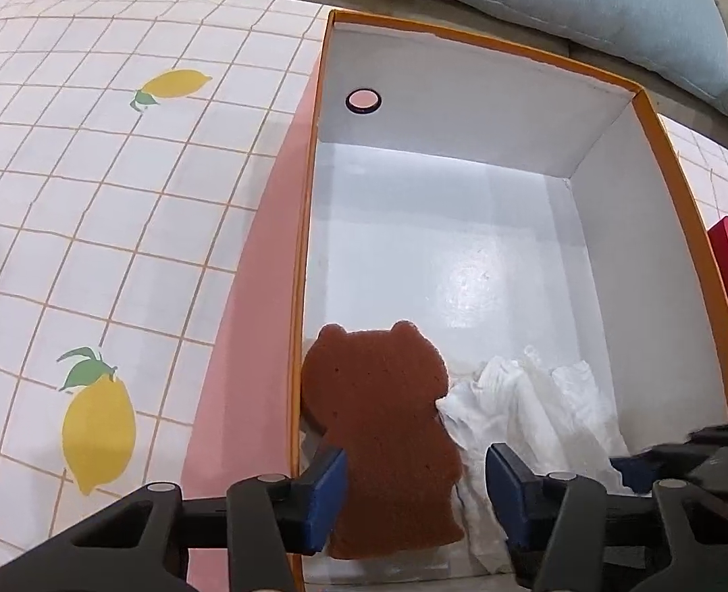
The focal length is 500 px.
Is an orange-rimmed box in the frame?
Yep.
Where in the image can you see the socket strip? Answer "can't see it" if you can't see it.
can't see it
